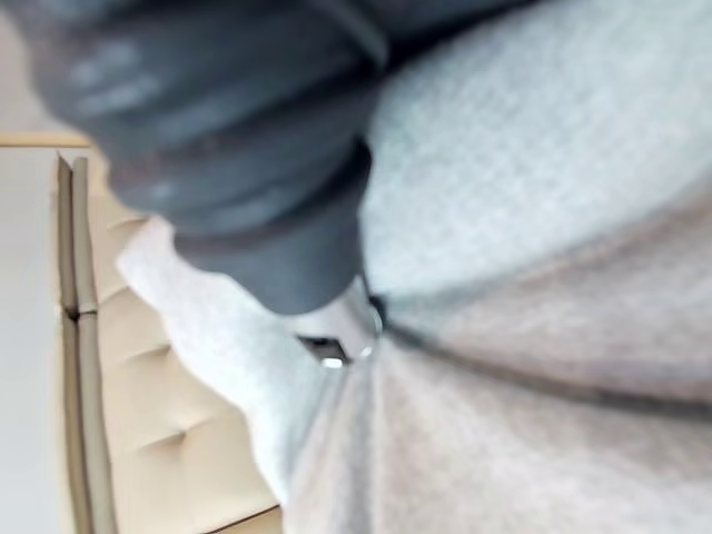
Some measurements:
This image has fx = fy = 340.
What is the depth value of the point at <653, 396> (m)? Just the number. 0.082
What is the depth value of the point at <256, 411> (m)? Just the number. 0.122
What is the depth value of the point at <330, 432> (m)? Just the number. 0.119
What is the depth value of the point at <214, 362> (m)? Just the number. 0.125
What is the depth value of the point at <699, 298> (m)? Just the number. 0.081
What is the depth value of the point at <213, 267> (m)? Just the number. 0.097
